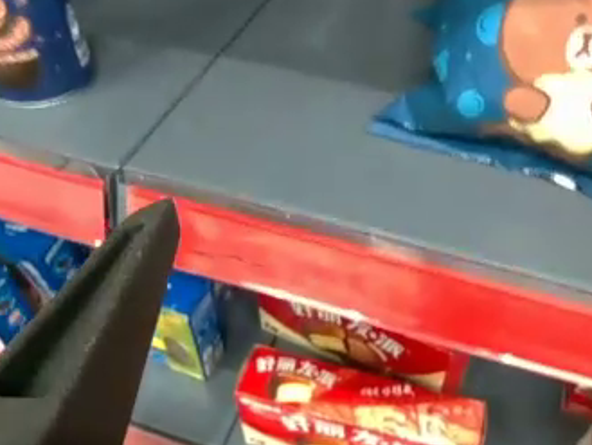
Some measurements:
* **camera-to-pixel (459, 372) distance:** 609 mm
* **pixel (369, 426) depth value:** 542 mm
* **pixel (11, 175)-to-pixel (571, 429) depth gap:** 254 mm
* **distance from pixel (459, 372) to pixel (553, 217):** 341 mm
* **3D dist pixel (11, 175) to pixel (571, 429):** 592 mm
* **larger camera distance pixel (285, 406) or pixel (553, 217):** pixel (285, 406)
